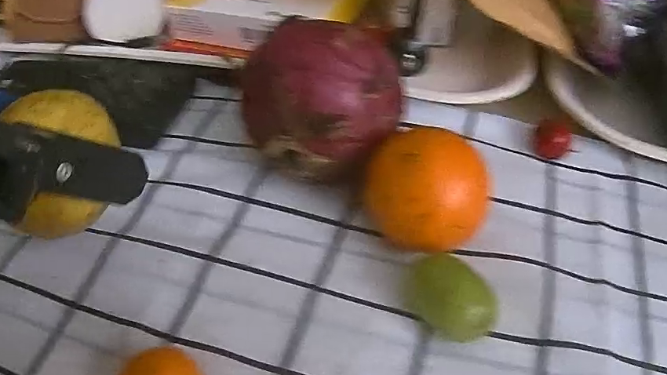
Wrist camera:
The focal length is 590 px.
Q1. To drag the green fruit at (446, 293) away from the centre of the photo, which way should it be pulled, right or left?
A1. right

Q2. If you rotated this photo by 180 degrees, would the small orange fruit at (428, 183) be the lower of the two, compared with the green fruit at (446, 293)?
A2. yes

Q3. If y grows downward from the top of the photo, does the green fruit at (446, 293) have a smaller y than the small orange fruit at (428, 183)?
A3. no

